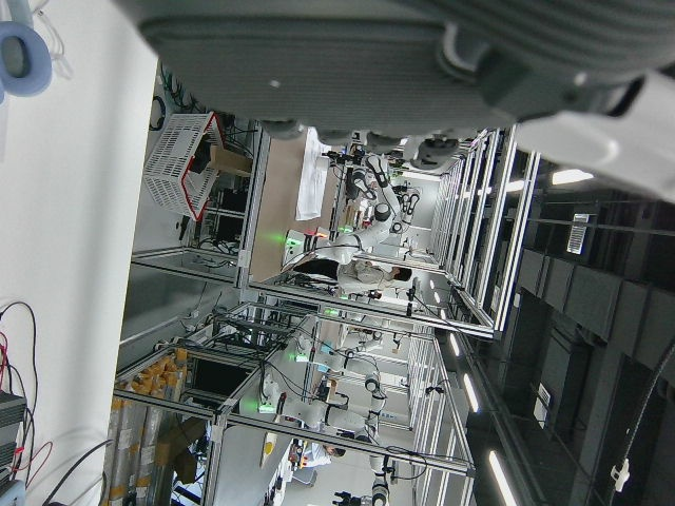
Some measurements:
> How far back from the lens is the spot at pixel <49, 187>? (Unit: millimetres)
The camera is 888 mm from the spot at pixel <49, 187>.
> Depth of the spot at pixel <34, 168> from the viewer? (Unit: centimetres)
The spot at pixel <34, 168> sits about 85.9 cm away.
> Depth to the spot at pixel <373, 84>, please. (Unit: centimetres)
I'd estimate 9.8 cm.
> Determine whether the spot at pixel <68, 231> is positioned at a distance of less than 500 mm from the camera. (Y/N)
N
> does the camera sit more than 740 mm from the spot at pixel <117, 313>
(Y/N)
Y
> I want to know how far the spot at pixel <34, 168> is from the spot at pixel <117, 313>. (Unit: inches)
About 14.1 in.
